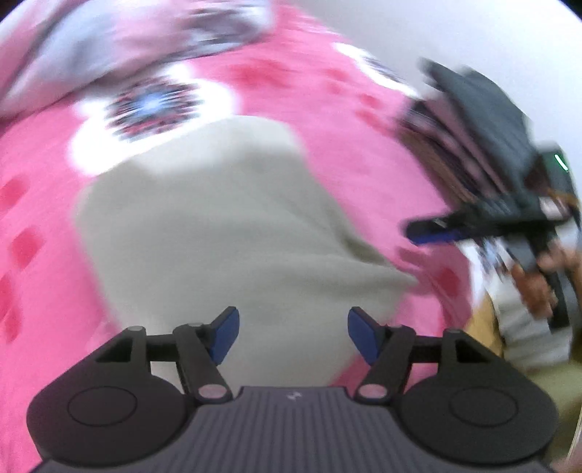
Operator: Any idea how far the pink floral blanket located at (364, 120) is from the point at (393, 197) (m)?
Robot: 0.139
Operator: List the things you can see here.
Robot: Cream garment, pink floral fabric, black gripper, dark stacked items, part of a hand
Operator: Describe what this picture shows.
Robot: A black two-fingered gripper is held over a cream garment lying on pink patterned fabric, with a hand and another dark device blurred at the right.
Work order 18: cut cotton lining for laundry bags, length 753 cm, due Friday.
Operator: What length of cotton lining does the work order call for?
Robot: 753 cm
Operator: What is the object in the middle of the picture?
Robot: It is a piece of cream or beige fabric that looks like a garment.
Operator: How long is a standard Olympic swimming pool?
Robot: An Olympic swimming pool is 50 metres long.
